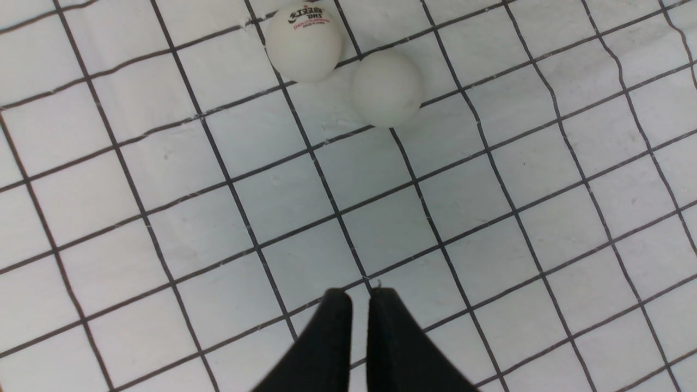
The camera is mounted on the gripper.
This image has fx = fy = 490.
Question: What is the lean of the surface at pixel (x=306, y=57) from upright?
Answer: Roughly 30°.

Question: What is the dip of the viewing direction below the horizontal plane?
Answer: Roughly 81°.

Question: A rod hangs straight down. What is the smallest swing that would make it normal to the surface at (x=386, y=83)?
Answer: Roughly 20°.

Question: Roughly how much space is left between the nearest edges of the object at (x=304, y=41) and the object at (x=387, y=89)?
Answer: Roughly 1.0 cm.

